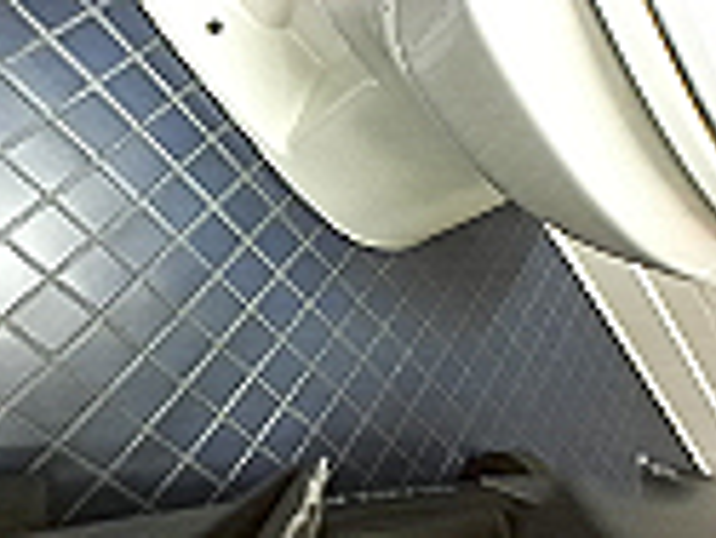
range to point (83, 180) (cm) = 51.2
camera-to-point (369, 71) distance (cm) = 47.9
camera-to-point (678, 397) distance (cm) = 104.5
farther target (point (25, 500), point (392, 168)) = point (392, 168)
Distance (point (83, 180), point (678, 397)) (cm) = 114.7
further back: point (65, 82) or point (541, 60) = point (65, 82)
